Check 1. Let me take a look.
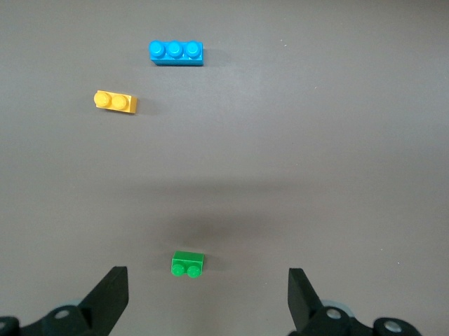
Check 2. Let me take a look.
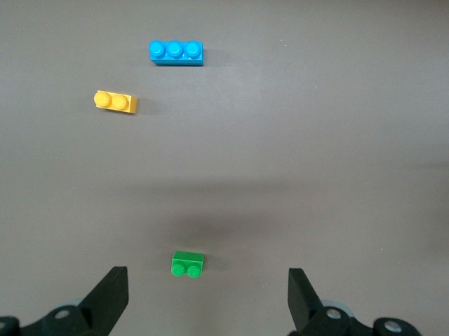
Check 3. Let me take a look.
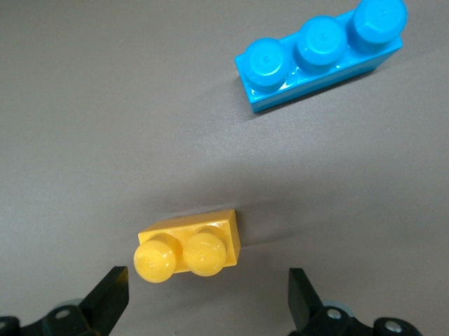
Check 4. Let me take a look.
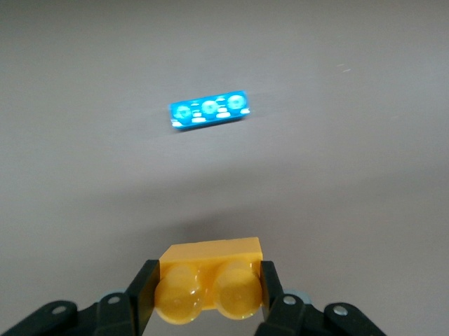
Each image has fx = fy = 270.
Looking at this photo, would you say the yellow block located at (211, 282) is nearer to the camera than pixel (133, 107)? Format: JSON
{"result": true}

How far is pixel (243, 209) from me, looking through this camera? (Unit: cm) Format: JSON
{"result_cm": 39.0}

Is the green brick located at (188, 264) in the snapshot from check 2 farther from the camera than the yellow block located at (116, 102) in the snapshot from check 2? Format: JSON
{"result": true}

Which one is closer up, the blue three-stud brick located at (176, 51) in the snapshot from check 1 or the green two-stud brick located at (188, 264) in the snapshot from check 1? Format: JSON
{"result": "blue three-stud brick"}

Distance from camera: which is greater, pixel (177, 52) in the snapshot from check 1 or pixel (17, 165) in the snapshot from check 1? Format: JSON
{"result": "pixel (17, 165) in the snapshot from check 1"}

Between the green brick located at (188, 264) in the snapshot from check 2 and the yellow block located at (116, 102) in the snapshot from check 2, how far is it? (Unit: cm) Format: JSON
{"result_cm": 34.6}

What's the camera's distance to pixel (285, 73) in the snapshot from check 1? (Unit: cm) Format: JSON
{"result_cm": 53.1}

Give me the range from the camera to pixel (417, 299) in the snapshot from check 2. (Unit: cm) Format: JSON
{"result_cm": 62.0}

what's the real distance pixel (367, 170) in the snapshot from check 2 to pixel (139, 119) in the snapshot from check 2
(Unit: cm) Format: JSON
{"result_cm": 48.0}

